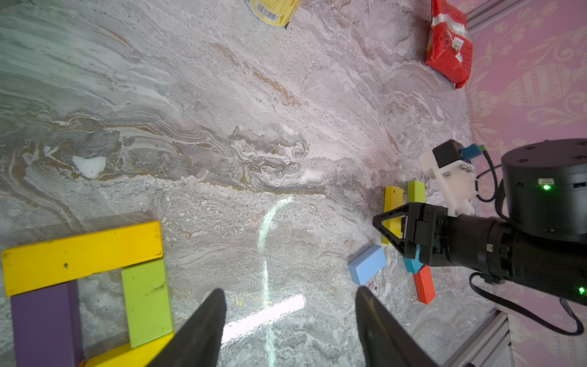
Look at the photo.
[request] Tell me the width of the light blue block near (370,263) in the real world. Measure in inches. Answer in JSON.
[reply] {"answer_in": 1.4}
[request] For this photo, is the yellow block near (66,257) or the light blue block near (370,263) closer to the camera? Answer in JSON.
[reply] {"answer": "yellow block"}
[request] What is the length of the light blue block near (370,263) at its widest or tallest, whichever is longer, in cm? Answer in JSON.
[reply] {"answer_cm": 6.3}
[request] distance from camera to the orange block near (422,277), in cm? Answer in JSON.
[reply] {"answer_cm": 35.9}
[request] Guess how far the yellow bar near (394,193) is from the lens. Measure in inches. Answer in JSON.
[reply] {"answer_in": 13.3}
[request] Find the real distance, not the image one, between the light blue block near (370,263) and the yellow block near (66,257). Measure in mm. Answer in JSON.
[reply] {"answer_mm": 323}
